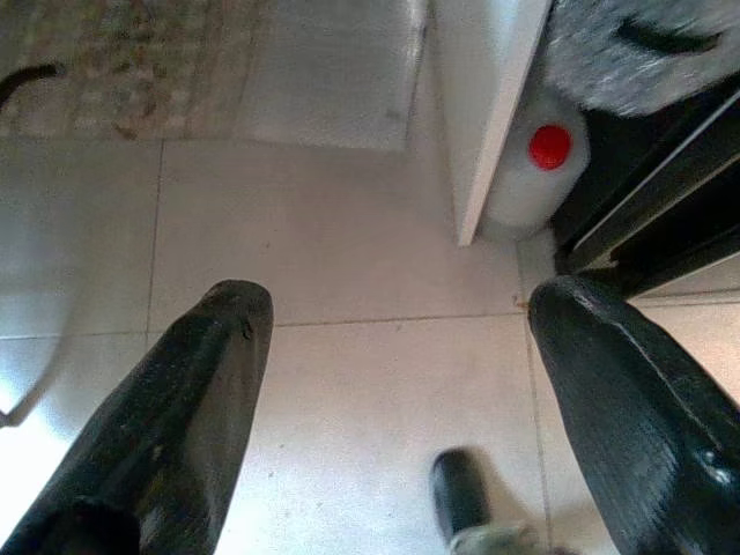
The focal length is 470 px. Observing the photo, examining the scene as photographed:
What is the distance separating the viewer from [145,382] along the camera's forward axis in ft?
0.207

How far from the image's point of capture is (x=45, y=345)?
2.301 feet

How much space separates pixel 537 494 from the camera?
0.614 meters

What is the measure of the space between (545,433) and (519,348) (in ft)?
0.381

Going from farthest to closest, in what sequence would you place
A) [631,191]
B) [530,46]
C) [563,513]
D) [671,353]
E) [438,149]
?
1. [438,149]
2. [563,513]
3. [631,191]
4. [530,46]
5. [671,353]

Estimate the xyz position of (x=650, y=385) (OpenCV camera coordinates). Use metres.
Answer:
(0.038, 0.015, 0.065)

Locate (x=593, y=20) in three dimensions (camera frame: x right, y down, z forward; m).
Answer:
(0.116, -0.135, 0.244)

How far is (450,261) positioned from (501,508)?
0.341 meters

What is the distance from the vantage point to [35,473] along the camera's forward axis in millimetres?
657

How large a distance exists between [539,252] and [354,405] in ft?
1.136

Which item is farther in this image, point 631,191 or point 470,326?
point 470,326

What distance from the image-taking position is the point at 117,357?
27.09 inches

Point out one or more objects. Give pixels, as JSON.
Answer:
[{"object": "floor", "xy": [337, 230]}]

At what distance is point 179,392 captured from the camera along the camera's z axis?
0.203ft

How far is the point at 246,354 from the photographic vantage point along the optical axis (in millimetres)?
83

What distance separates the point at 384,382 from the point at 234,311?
596mm

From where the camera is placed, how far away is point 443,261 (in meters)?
0.695

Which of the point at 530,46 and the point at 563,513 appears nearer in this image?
the point at 530,46
